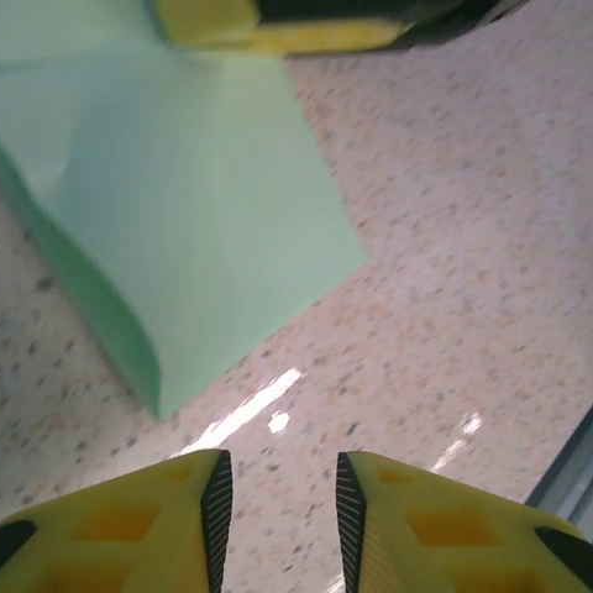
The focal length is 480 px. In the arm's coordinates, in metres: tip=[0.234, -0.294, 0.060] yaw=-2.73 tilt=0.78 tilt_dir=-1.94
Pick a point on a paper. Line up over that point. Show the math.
Paper: at (192, 185)
Spot straight below the gripper: (181, 423)
Error right in the image ≈ 0.002 m
Error up in the image ≈ 0.068 m
Image right, in the arm's axes = (cos(yaw), sin(yaw)) = (cos(-2.73), sin(-2.73)) = (-0.916, -0.400)
Image up, in the arm's axes = (-sin(yaw), cos(yaw)) = (0.400, -0.916)
Move = error right · image right + error up · image up = 0.002 · (-0.916, -0.400) + 0.068 · (0.400, -0.916) = (0.025, -0.063) m
Target = tip + move = (0.234, -0.294) + (0.025, -0.063) = (0.259, -0.357) m
Length of the move = √(0.025² + (-0.063)²) = 0.068 m
Lined up to begin with (within 0.02 m)? 0.068 ≥ 0.02, so no
